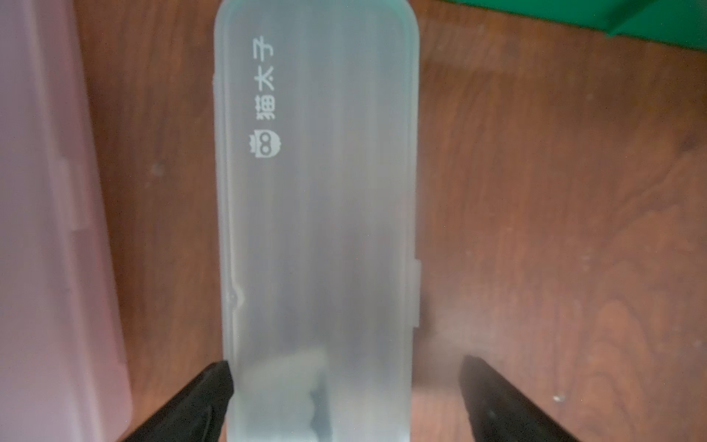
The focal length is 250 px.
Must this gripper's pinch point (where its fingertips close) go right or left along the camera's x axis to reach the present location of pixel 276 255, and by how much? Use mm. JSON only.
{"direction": "left", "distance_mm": 29}

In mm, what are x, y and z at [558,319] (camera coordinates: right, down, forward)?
(99, 40, 116)

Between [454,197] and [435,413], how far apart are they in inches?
3.76

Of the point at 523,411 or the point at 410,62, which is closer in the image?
the point at 523,411

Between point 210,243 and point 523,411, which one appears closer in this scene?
point 523,411

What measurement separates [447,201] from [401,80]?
0.168 ft

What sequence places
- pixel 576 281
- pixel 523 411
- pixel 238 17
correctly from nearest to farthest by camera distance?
pixel 523 411 < pixel 238 17 < pixel 576 281

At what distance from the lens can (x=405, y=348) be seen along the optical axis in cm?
10.8

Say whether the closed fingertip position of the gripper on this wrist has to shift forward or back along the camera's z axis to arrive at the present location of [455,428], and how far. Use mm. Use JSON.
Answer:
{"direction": "forward", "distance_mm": 23}

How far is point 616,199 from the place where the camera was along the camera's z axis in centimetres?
11.2

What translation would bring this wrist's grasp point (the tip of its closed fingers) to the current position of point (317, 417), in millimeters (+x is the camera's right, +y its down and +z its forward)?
(-13, 25, 9)

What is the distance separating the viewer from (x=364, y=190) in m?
0.102

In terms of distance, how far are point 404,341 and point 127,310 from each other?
0.122m

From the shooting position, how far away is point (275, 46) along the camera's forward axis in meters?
0.095

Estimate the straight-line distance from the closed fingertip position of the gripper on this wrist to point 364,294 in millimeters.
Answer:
26

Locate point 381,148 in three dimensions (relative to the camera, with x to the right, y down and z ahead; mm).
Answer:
(14, -30, 102)

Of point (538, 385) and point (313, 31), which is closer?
point (313, 31)

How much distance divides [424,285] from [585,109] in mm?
101

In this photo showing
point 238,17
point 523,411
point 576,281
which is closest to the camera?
point 523,411

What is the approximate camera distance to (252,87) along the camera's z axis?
97 mm

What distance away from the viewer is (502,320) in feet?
0.378

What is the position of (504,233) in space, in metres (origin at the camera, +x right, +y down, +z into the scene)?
(0.071, 0.003, 0.112)

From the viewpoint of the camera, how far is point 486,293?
0.114 m

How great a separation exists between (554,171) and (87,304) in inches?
8.14

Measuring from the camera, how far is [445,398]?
0.117 m

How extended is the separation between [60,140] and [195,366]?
0.334ft

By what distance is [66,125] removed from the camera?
99 millimetres
